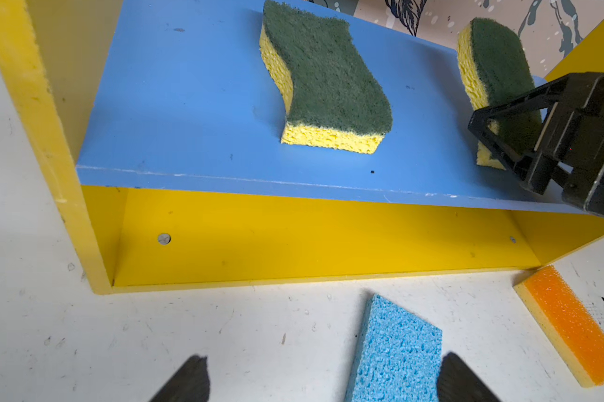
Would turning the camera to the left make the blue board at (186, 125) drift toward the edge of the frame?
No

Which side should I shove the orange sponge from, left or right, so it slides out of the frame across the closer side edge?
Left

